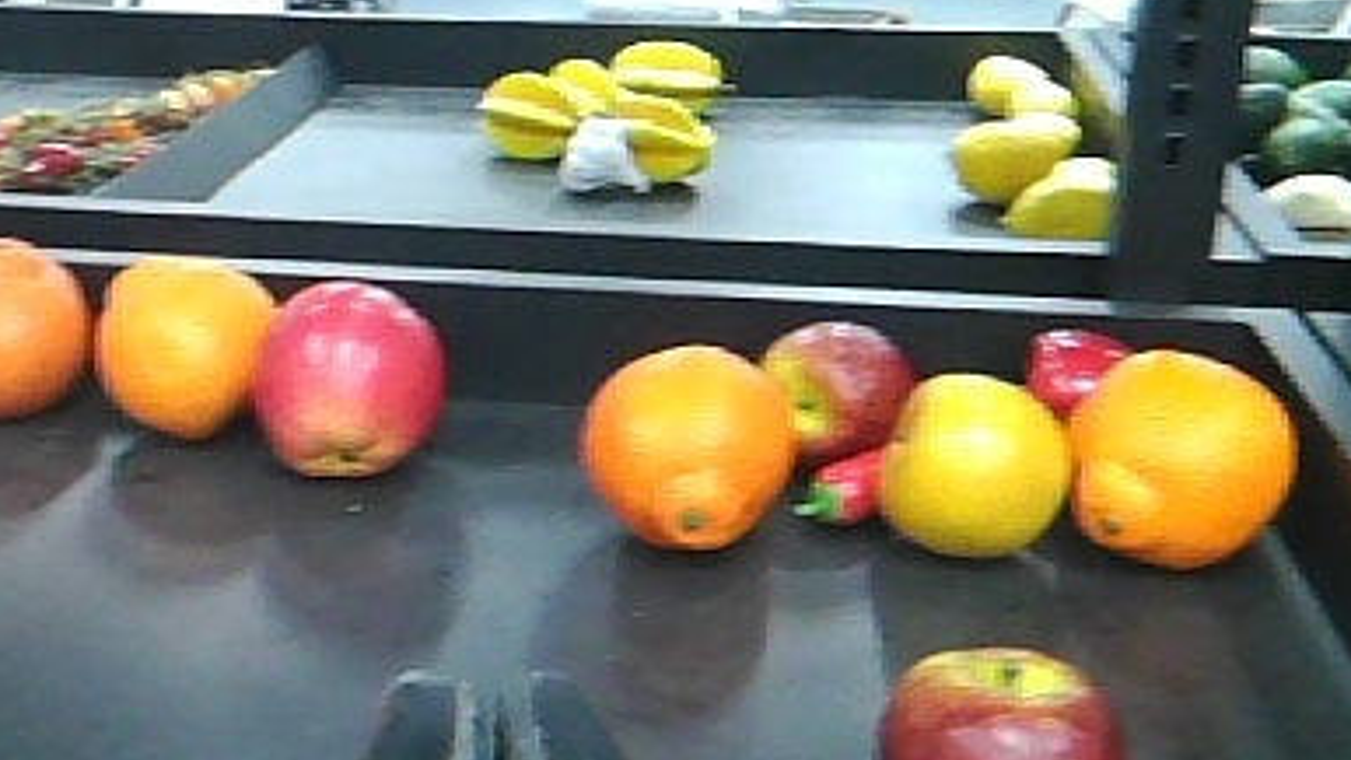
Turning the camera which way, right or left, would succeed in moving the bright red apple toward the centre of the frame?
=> left
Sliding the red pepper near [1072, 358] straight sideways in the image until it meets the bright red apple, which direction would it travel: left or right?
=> left
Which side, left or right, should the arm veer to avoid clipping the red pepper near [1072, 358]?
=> left
